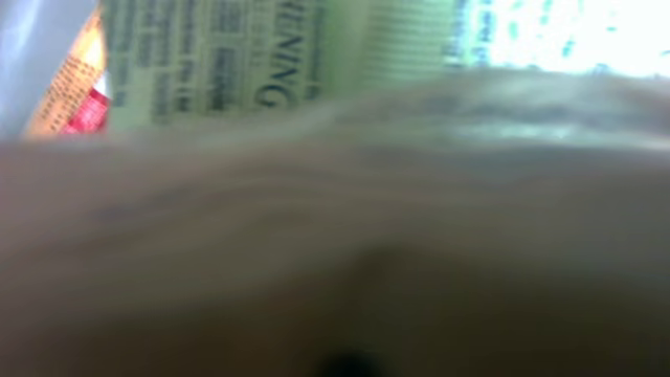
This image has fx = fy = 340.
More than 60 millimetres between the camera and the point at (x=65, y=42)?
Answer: Yes
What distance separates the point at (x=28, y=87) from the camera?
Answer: 137 millimetres
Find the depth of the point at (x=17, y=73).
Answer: 136 millimetres
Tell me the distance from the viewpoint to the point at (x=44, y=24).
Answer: 137 millimetres
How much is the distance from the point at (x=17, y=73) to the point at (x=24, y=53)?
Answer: 9 millimetres
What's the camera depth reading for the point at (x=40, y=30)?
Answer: 137 millimetres
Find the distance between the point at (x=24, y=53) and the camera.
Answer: 136 millimetres
